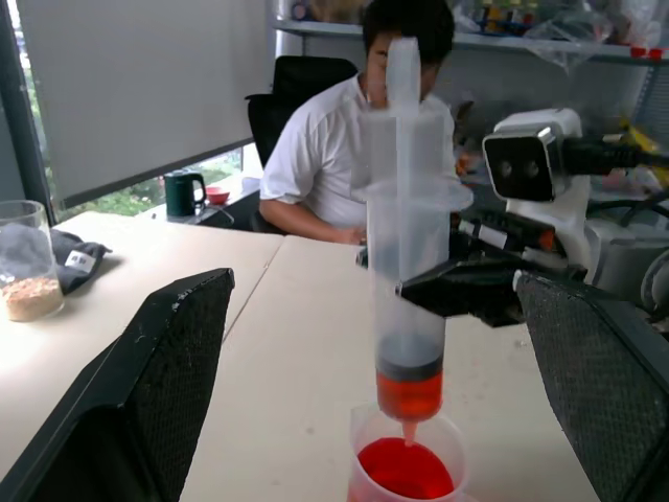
Q: Work out how far the little red liquid seen at (408, 394) is from the camera's viewpoint.
A) 223 millimeters
B) 327 millimeters
A: A) 223 millimeters
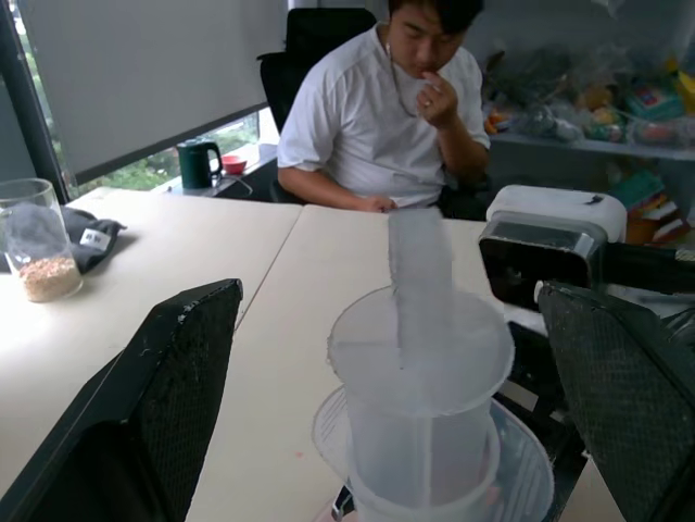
Q: Work out how far the white shirt seen at (391, 114) is from the camera's viewpoint.
A) 579 millimeters
B) 1004 millimeters
C) 334 millimeters
D) 1740 millimeters
A: B) 1004 millimeters
